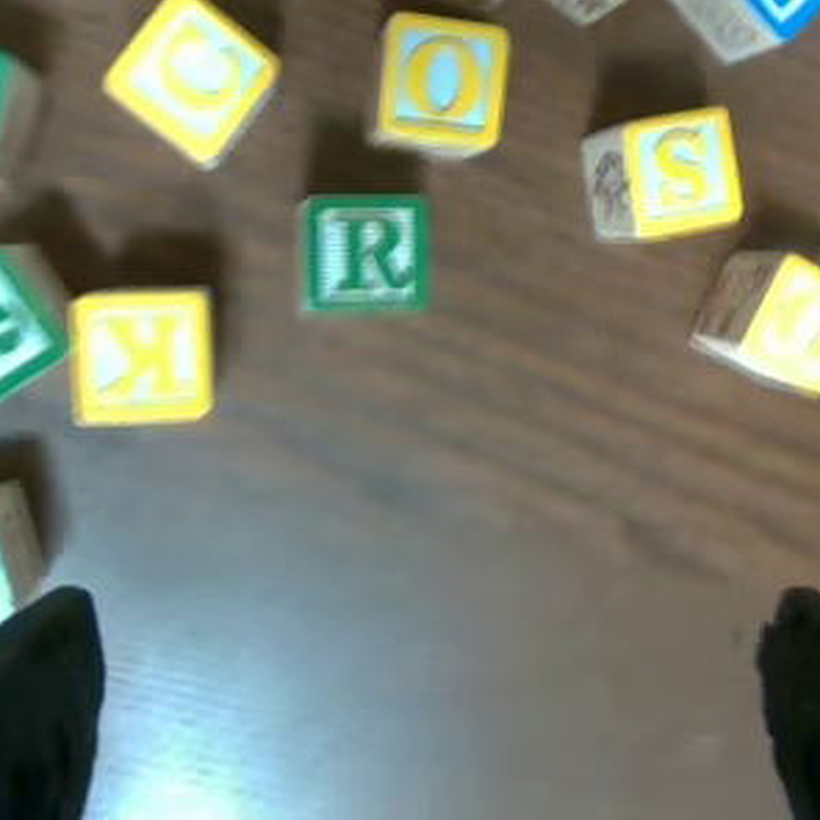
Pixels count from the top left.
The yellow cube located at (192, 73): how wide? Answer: 3.2 cm
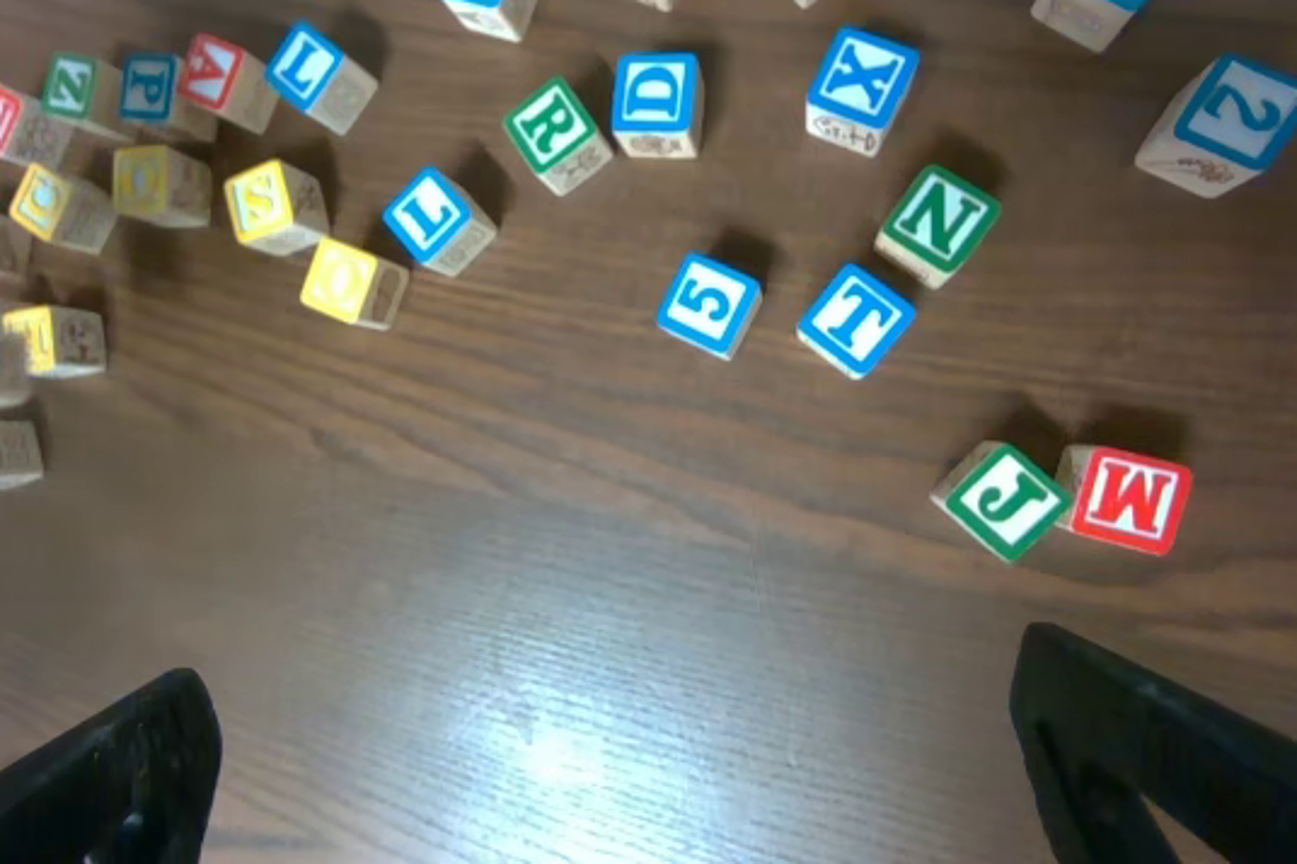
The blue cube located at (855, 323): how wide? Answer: 3.0 cm
